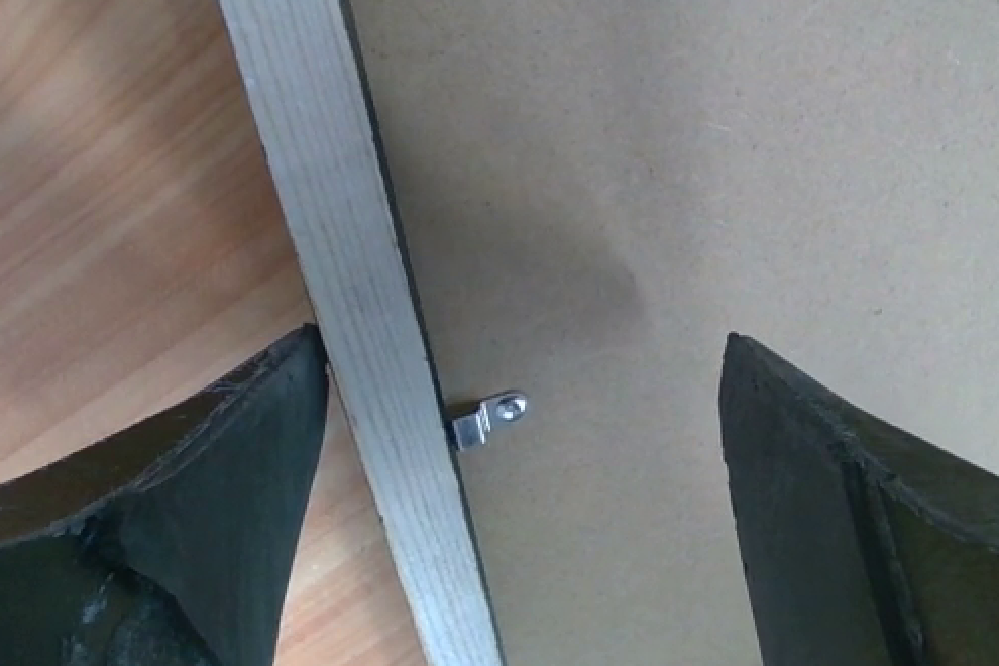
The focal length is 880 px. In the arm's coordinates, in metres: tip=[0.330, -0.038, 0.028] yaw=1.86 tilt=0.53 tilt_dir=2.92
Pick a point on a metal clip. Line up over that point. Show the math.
Metal clip: pixel (499, 410)
Spot straight below the gripper: (497, 304)
Error right in the picture ≈ 0.000 m
Error up in the picture ≈ -0.024 m
Picture right, in the arm's axes = (cos(yaw), sin(yaw)) = (cos(1.86), sin(1.86)) = (-0.285, 0.958)
Picture up, in the arm's axes = (-sin(yaw), cos(yaw)) = (-0.958, -0.285)
Move = error right × picture right + error up × picture up = 0.000 × (-0.285, 0.958) + (-0.024) × (-0.958, -0.285) = (0.023, 0.007) m
Target = tip + move = (0.330, -0.038) + (0.023, 0.007) = (0.353, -0.031) m
Distance to move = √(0.023² + 0.007²) = 0.024 m
Lined up to begin with (within 0.02 m)? 0.024 ≥ 0.02, so no
